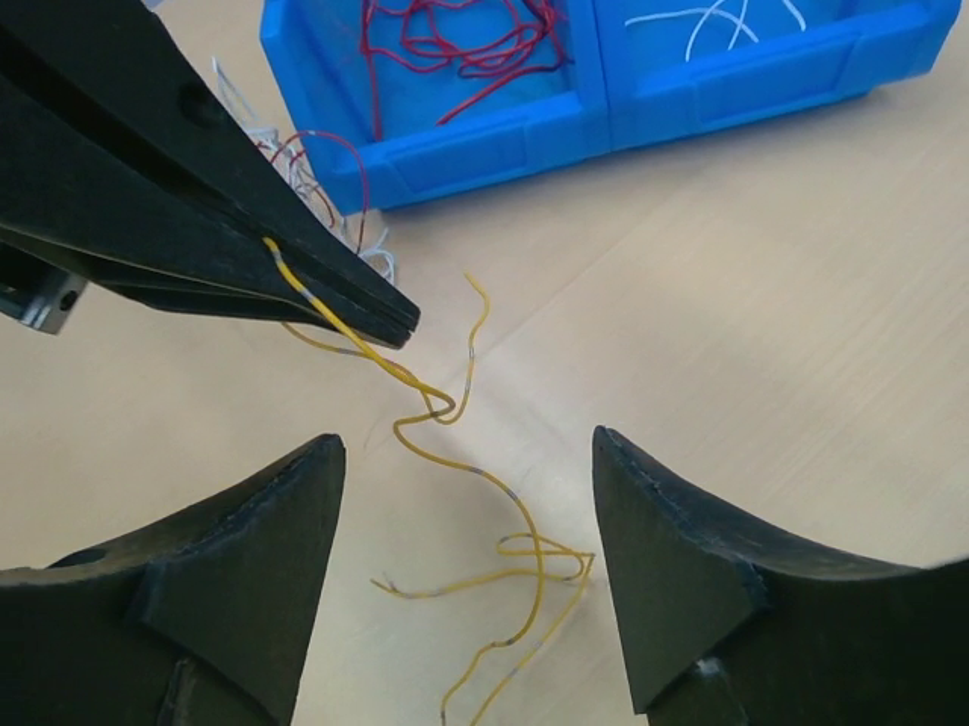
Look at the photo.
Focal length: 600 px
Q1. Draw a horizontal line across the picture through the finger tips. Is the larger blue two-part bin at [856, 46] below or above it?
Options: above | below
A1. above

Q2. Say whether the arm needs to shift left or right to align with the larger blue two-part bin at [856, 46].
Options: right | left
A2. right

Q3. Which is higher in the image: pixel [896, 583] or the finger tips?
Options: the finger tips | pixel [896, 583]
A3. the finger tips

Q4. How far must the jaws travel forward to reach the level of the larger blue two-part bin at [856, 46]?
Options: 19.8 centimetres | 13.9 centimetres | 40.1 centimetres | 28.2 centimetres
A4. 19.8 centimetres

